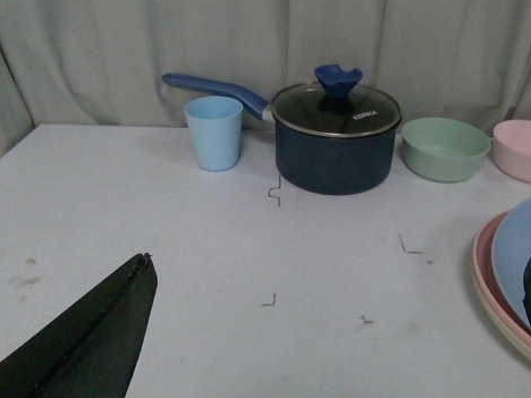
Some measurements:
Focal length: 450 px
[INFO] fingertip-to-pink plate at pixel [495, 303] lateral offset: right: 16.4 cm
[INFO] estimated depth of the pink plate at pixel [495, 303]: 37.8 cm
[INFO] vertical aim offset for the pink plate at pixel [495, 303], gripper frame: down: 22.2 cm
